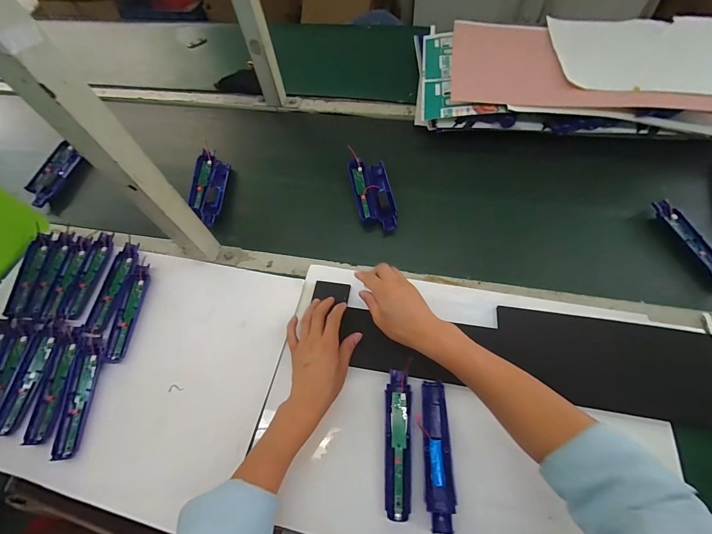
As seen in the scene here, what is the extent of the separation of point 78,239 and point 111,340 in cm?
25.2

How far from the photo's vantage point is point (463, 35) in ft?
2.53

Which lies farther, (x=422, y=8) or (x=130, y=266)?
(x=422, y=8)

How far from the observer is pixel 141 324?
0.53 metres

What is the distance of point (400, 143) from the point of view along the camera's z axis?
713mm

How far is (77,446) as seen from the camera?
442mm

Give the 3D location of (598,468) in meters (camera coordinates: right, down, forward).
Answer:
(0.218, 0.181, 0.285)

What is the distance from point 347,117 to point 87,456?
2.565 feet

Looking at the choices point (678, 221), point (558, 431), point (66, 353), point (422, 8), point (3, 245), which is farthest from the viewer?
point (422, 8)

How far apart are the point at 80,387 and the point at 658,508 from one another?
695 millimetres

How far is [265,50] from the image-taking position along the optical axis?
69.4 cm

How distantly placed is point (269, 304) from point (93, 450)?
307 mm

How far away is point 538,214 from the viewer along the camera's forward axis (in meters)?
0.69

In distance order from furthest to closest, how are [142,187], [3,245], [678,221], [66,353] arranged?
[3,245]
[678,221]
[66,353]
[142,187]

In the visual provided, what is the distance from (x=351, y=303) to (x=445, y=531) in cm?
31.4

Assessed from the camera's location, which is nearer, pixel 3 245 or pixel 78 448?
pixel 78 448

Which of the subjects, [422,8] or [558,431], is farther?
[422,8]

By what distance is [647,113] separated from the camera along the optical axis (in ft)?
1.99

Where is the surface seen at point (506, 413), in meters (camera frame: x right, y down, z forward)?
(0.162, 0.158, 0.343)

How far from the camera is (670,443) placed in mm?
421

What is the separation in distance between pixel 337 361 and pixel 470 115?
0.56 m

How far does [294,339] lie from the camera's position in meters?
0.47

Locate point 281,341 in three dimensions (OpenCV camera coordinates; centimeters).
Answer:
(-11.9, 11.9, 50.2)
